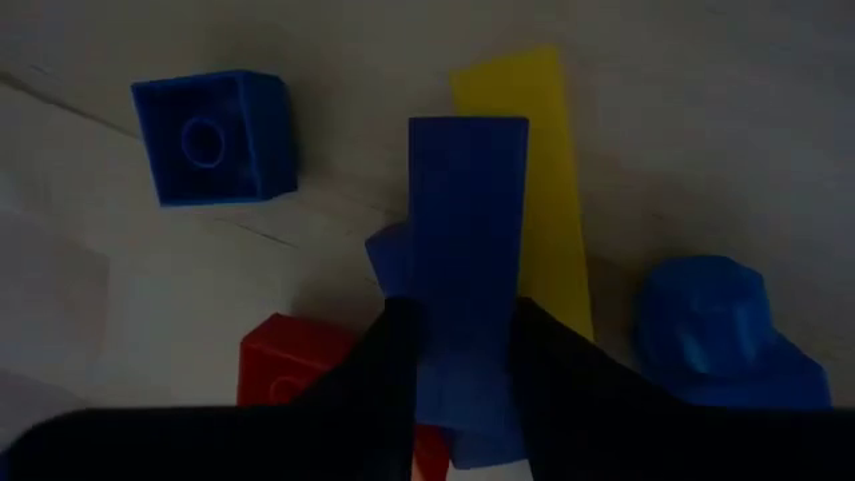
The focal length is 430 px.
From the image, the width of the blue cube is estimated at 4 centimeters.
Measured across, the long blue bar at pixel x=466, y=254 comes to 2 centimeters.
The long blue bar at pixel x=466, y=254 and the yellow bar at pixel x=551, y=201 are 3 centimeters apart.
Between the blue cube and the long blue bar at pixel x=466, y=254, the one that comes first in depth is the long blue bar.
